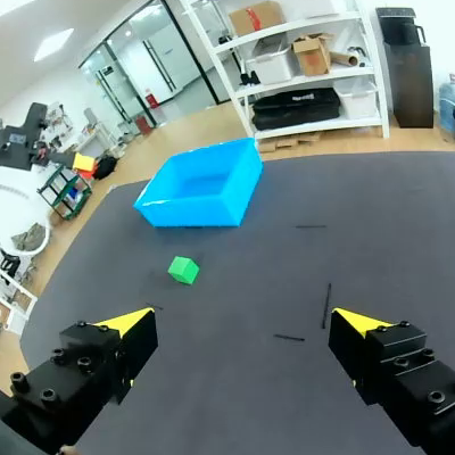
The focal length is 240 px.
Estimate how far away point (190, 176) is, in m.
0.558
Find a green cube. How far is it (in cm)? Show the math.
Pixel: (184, 271)
Opposite edges: (170, 263), (196, 276)
Apparent span = √((196 - 170)² + (276 - 263)²) = 29 px
Physical span ≈ 4.5 cm
Distance from the camera = focal length · physical span / apparent span = 240 · 4.5 / 29 = 37.2 cm
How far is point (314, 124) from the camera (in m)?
1.711
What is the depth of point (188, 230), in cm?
45.0
